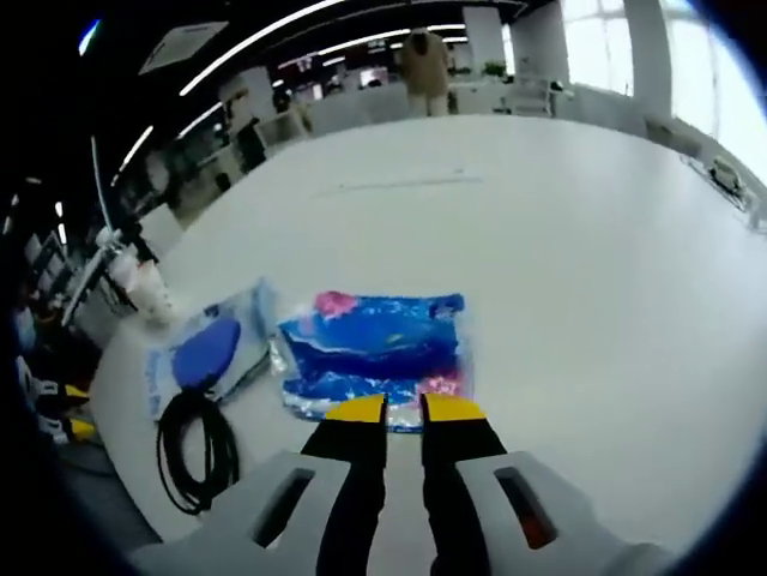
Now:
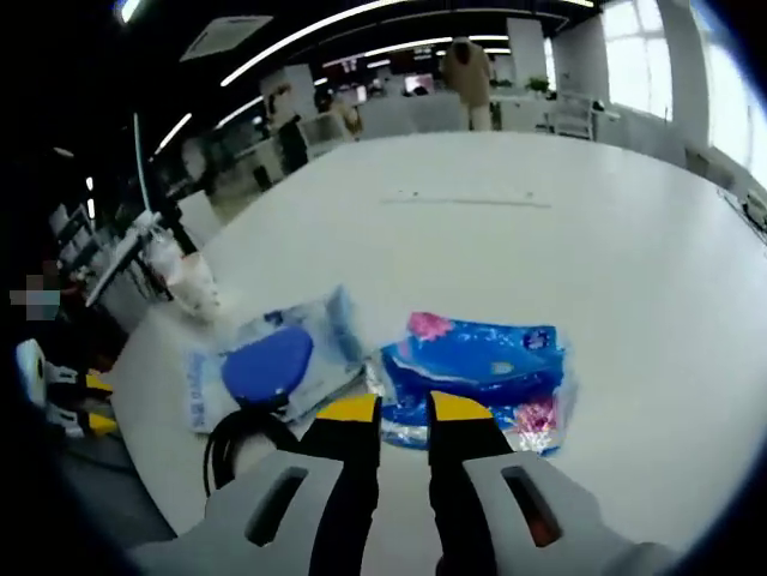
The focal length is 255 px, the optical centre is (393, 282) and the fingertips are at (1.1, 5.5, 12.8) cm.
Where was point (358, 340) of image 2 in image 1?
[268, 321]
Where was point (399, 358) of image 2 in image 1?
[296, 333]
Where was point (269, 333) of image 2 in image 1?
[207, 324]
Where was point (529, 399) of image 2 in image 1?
[431, 370]
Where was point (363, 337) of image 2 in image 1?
[274, 319]
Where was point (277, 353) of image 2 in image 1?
[212, 341]
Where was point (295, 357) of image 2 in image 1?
[225, 343]
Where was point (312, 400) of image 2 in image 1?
[235, 378]
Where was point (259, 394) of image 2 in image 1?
[198, 379]
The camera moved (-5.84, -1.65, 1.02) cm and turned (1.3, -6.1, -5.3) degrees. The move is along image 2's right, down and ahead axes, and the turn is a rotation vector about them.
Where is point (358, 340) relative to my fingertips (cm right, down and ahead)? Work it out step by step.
In image 1: (268, 321)
Lens distortion: too large to triangulate
Estimated depth ≈ 18.3 cm
Right of the camera ≈ -2.6 cm
Down from the camera ≈ 4.3 cm
From the fingertips = (right, down, depth) - fingertips = (-2.6, 4.3, 18.3) - (1.1, 5.5, 12.8) = (-3.7, -1.2, 5.5) cm
Is that point where the fingertips would close? no
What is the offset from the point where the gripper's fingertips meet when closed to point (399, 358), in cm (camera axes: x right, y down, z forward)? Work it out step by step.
In image 1: (296, 333)
Lens distortion: too large to triangulate
Estimated depth ≈ 16.6 cm
Right of the camera ≈ 0.4 cm
Down from the camera ≈ 5.1 cm
From the fingertips = (right, down, depth) - fingertips = (0.4, 5.1, 16.6) - (1.1, 5.5, 12.8) = (-0.7, -0.4, 3.8) cm
Is that point where the fingertips would close? no
